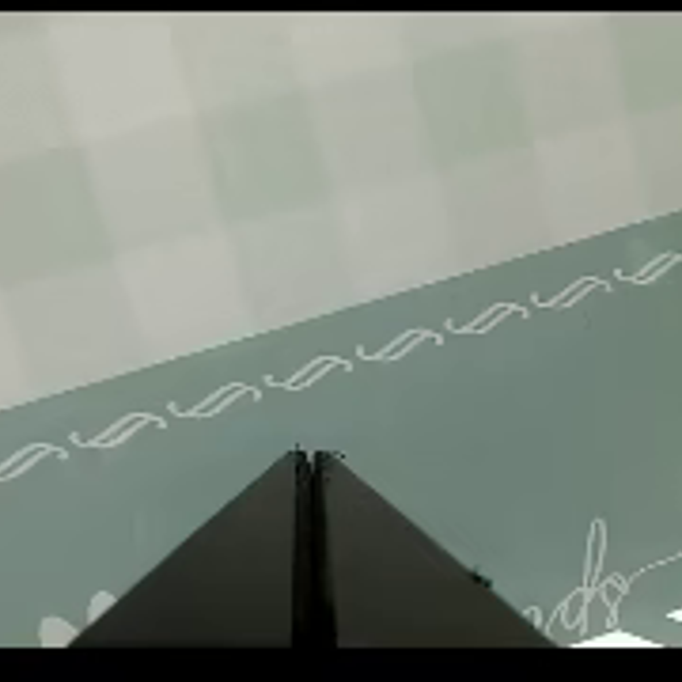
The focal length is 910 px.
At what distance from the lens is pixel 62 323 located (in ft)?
1.00

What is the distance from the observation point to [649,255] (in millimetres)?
354

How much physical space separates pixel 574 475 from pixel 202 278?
161 mm

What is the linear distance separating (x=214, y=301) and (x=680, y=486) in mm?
198

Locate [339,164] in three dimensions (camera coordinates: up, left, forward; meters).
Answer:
(0.062, 0.001, 0.323)

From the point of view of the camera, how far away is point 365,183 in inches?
12.82

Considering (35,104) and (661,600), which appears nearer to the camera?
(35,104)

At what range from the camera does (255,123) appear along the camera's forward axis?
0.32 m

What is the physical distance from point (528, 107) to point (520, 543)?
164 mm

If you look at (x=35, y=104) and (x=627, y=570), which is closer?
(x=35, y=104)

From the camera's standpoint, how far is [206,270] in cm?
31.5

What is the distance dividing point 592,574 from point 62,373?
0.706 feet

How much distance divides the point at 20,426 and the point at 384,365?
129 millimetres

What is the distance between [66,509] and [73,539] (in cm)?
1.1

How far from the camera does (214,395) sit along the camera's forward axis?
320mm

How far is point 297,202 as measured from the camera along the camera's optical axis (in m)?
0.32

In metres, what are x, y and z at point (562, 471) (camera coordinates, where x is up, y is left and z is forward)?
(-0.050, -0.085, 0.352)

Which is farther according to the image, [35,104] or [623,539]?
[623,539]

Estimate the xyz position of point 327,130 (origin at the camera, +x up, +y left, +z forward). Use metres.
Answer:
(0.074, 0.005, 0.321)

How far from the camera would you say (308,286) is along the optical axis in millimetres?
324

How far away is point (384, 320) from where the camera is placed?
13.05 inches
